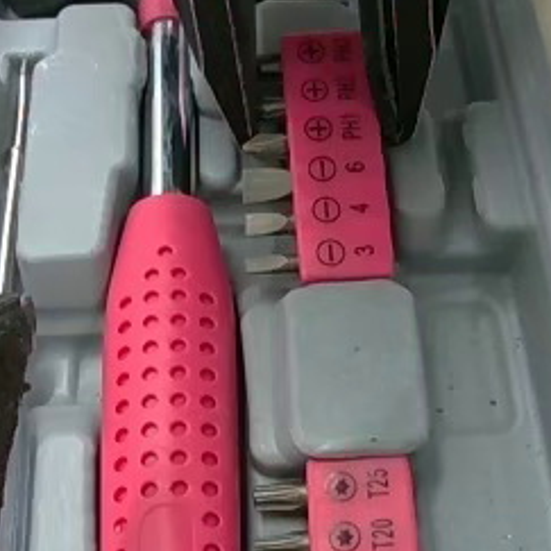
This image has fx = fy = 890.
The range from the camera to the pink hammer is 13.2 cm.
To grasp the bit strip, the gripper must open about 1.7 cm.
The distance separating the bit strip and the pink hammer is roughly 7.3 cm.
